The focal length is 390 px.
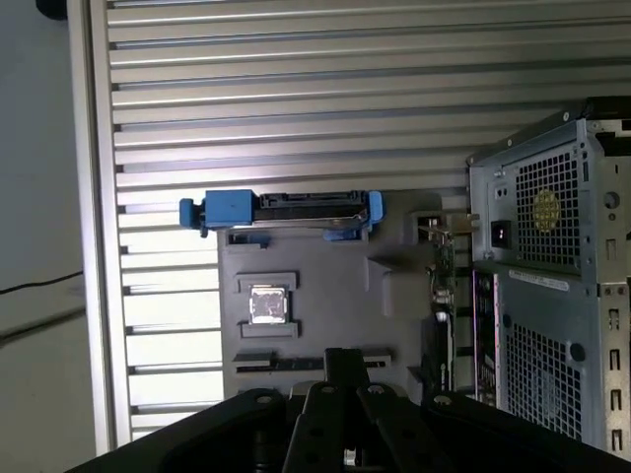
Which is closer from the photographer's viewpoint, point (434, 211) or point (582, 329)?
point (582, 329)

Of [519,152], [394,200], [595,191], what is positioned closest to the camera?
[595,191]

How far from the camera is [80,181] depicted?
0.37 meters

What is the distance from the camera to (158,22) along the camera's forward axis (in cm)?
37.7

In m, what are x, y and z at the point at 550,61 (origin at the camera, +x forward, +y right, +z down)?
(0.378, 0.230, -0.176)

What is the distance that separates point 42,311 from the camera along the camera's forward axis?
117.4cm

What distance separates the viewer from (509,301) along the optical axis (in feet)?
1.00

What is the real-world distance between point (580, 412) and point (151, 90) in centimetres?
43.0

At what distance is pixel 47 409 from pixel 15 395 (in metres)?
0.11

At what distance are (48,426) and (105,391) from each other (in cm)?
109.1

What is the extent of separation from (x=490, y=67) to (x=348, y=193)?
25.9 cm

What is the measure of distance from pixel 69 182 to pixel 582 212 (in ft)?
4.32

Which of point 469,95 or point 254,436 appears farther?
point 469,95

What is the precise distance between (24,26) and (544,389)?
1.57 metres

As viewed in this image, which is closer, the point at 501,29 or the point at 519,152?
the point at 519,152

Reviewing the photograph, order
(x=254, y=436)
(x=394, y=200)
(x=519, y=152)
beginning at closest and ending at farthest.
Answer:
(x=254, y=436) < (x=519, y=152) < (x=394, y=200)

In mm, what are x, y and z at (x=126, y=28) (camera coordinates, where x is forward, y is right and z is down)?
(377, -185, -209)

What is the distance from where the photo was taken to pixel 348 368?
0.14 metres

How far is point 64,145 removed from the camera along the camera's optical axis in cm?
116.7

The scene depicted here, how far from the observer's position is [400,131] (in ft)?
1.24

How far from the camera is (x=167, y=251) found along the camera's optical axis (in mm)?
379

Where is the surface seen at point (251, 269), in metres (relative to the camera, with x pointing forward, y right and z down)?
(0.370, -0.061, 0.027)

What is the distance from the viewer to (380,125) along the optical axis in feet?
1.24
